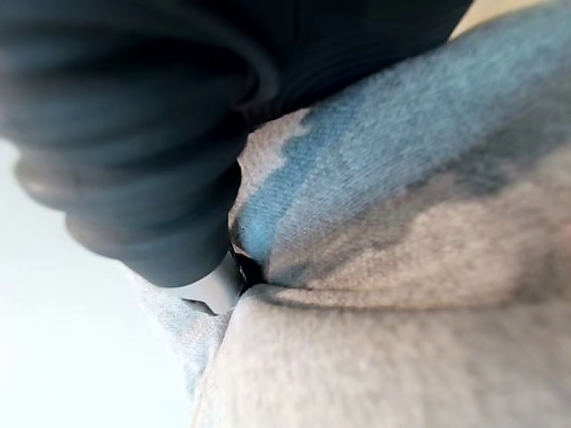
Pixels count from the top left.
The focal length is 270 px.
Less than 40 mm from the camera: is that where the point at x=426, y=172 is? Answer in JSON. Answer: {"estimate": false}
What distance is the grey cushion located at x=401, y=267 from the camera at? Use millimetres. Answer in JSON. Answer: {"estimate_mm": 65}
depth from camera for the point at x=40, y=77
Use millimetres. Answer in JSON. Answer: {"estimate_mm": 34}
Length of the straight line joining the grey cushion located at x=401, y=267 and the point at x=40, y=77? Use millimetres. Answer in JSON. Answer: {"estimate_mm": 74}
